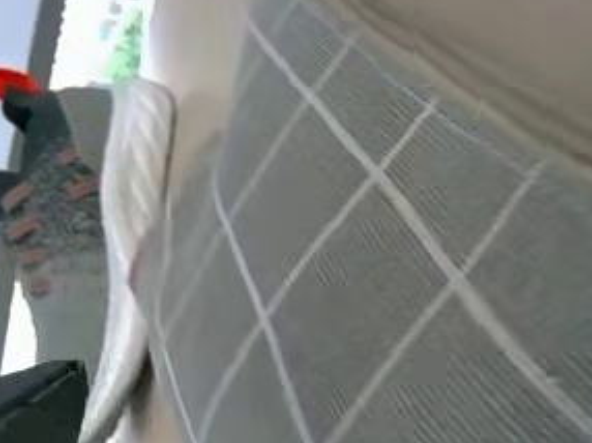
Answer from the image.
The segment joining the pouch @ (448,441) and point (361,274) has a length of 0.033 m.
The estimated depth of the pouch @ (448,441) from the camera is 0.092 m.
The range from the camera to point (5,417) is 0.076 m.
